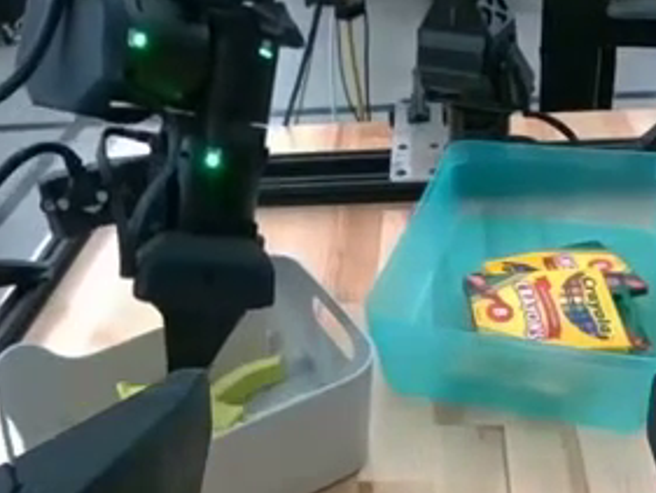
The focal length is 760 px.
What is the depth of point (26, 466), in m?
0.074
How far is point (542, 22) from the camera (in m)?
0.966
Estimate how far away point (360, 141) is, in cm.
79.5
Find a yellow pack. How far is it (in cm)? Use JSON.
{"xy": [549, 307], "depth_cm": 50.9}
